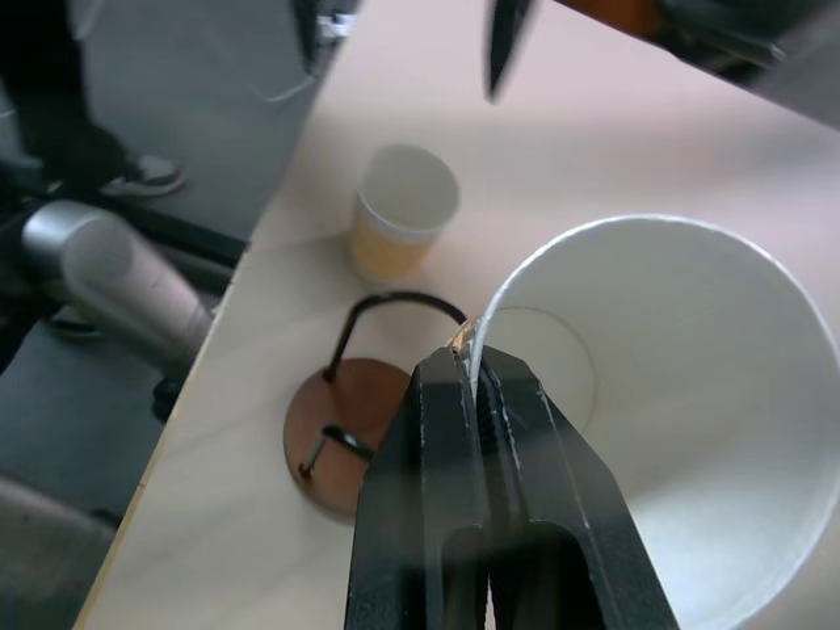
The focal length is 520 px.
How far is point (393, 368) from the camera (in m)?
0.365
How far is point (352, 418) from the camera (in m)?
0.340
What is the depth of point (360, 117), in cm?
47.1
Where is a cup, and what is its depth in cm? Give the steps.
Position in the image: (381, 246)
Opposite edges: (366, 276), (430, 153)
Span in the image = √((430 - 366)² + (276 - 153)²) = 139 px
True span ≈ 10.2 cm
Distance = focal length · true span / span in the image = 520 · 10.2 / 139 = 38.2 cm
